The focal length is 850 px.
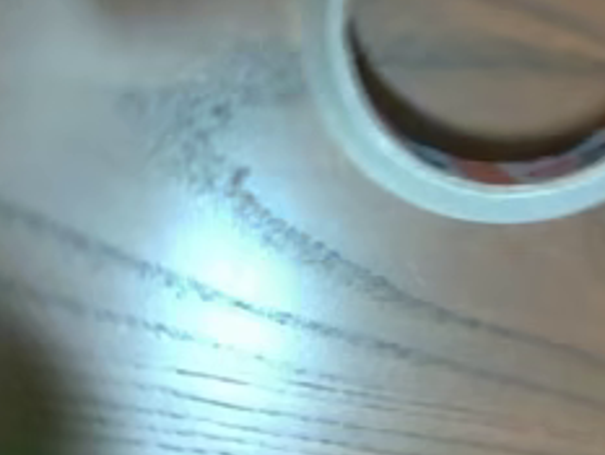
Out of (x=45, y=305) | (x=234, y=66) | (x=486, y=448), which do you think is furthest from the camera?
(x=486, y=448)

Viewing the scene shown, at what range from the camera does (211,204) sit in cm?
19.0

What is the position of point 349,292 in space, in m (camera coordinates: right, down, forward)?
(0.012, 0.015, 0.205)

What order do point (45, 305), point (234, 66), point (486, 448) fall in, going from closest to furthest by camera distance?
point (234, 66)
point (45, 305)
point (486, 448)

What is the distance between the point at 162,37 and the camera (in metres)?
0.171

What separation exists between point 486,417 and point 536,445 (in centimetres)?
1.9

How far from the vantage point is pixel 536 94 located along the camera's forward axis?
18.2cm

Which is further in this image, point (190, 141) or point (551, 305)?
point (551, 305)

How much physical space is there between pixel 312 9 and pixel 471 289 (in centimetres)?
8.4

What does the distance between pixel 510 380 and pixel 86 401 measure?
4.22 inches

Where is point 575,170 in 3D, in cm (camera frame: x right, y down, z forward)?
(6.0, -1.3, 18.1)

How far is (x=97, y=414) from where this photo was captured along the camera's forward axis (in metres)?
0.217

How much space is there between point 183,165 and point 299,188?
26 millimetres

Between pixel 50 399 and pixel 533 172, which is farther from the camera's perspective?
pixel 50 399

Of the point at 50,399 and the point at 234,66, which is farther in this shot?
the point at 50,399

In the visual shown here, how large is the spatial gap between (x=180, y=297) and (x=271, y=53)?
63 millimetres

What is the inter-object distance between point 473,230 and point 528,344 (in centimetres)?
3.8

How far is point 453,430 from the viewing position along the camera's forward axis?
229 mm

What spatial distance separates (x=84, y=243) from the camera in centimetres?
19.3

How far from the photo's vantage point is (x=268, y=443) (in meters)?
0.226

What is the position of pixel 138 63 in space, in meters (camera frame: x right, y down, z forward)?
(-0.033, -0.034, 0.174)

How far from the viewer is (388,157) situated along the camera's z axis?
0.177 m

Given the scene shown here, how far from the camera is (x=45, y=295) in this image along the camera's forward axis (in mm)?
199
